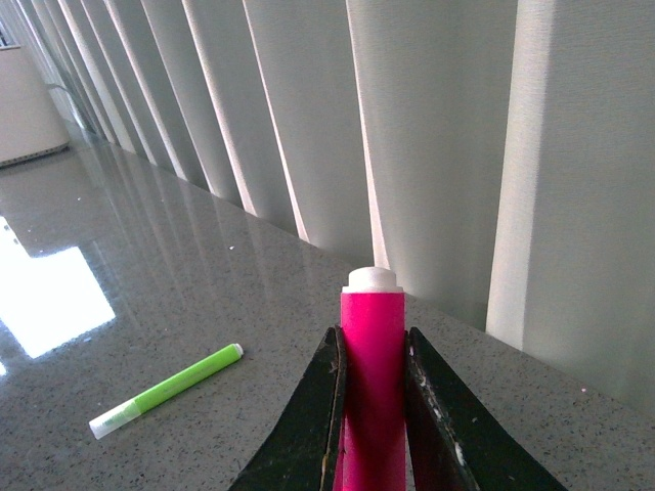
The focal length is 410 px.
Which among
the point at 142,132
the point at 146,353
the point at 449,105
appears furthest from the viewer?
the point at 142,132

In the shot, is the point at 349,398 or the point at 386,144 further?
the point at 386,144

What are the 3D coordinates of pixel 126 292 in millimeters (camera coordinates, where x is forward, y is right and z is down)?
(506, -251, 52)

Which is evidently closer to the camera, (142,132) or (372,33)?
(372,33)

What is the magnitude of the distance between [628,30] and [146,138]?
865 millimetres

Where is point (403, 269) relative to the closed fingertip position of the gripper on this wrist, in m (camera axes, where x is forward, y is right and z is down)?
(0.330, 0.072, -0.002)

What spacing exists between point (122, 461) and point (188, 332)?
13.8 cm

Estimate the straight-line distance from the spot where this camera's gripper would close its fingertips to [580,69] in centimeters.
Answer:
21.4

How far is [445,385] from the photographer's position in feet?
0.251

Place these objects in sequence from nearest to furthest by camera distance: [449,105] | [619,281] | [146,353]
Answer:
[619,281] → [449,105] → [146,353]

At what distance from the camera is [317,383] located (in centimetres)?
7.7

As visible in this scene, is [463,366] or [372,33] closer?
[372,33]

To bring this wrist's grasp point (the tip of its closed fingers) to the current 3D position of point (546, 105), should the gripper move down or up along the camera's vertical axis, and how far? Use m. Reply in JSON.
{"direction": "up", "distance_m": 0.106}

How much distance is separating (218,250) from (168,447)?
0.300 meters

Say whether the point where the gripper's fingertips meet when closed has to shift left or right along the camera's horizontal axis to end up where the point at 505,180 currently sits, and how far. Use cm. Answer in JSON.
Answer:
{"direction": "right", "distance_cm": 11.3}

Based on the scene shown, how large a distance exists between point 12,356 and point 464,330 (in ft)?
1.526

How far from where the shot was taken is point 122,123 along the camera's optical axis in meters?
0.964

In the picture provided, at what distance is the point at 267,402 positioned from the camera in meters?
0.326

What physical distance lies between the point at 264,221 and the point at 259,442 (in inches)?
14.78

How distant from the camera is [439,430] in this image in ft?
0.217

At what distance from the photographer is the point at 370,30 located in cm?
30.0

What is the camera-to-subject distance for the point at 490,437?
0.064 meters

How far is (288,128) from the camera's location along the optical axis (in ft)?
1.471

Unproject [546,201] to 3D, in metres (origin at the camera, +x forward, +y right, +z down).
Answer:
(0.264, 0.142, -0.032)

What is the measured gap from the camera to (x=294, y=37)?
1.255 feet

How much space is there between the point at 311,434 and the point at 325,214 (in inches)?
17.12

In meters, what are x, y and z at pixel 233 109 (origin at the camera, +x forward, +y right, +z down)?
(0.523, -0.121, -0.181)
